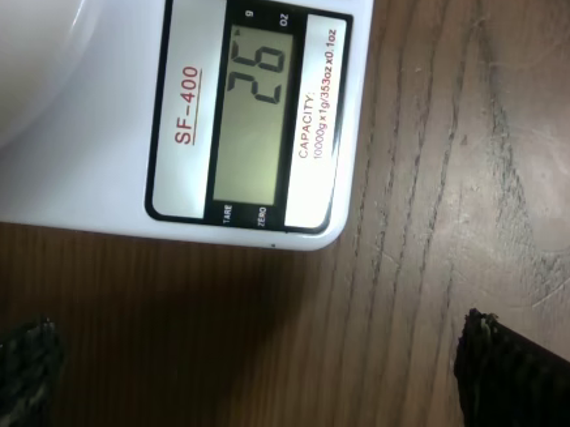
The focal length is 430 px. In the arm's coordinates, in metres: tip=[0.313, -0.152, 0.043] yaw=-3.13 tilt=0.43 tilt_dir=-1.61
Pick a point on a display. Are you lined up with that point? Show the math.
Display: pixel (256, 86)
Going straight down, the gripper lands at: (257, 285)
Error right in the picture ≈ -0.001 m
Error up in the picture ≈ 0.064 m
Picture right, in the arm's axes = (cos(yaw), sin(yaw)) = (cos(-3.13), sin(-3.13)) = (-1.000, -0.012)
Picture up, in the arm's axes = (-sin(yaw), cos(yaw)) = (0.012, -1.000)
Move = error right × picture right + error up × picture up = -0.001 × (-1.000, -0.012) + 0.064 × (0.012, -1.000) = (0.002, -0.064) m
Goal = tip + move = (0.313, -0.152) + (0.002, -0.064) = (0.315, -0.216) m
Length of the move = √(0.002² + (-0.064)²) = 0.064 m
Lined up (within 0.02 m)? 0.064 ≥ 0.02, so no
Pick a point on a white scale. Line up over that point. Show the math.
White scale: pixel (187, 145)
Going straight down, the gripper lands at: (257, 285)
Error right in the picture ≈ -0.020 m
Error up in the picture ≈ 0.046 m
Picture right, in the arm's axes = (cos(yaw), sin(yaw)) = (cos(-3.13), sin(-3.13)) = (-1.000, -0.012)
Picture up, in the arm's axes = (-sin(yaw), cos(yaw)) = (0.012, -1.000)
Move = error right × picture right + error up × picture up = -0.020 × (-1.000, -0.012) + 0.046 × (0.012, -1.000) = (0.021, -0.046) m
Goal = tip + move = (0.313, -0.152) + (0.021, -0.046) = (0.334, -0.198) m
Length of the move = √(0.021² + (-0.046)²) = 0.051 m
Lined up before moving (within 0.02 m)? 0.051 ≥ 0.02, so no
